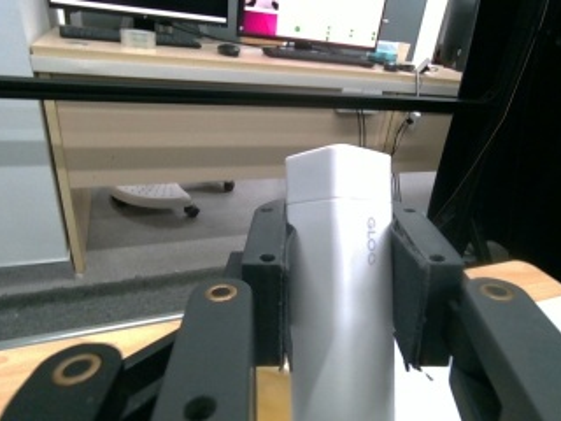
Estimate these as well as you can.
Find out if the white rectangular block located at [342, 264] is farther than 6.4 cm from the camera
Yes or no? yes
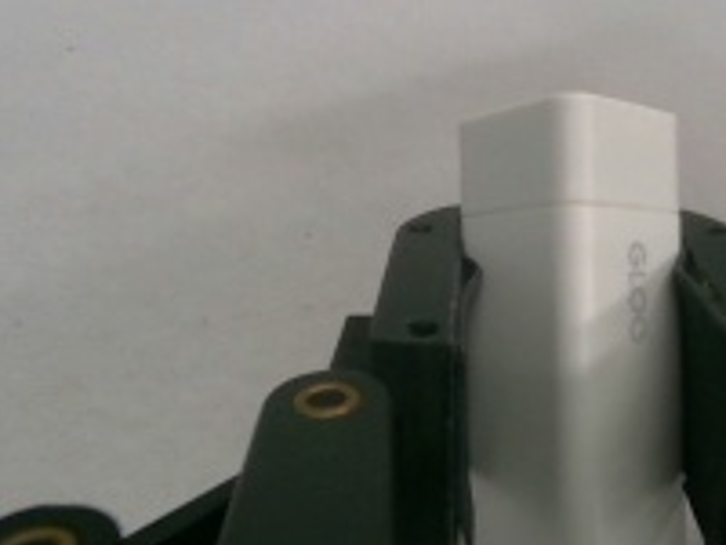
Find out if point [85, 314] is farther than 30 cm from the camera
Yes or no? no
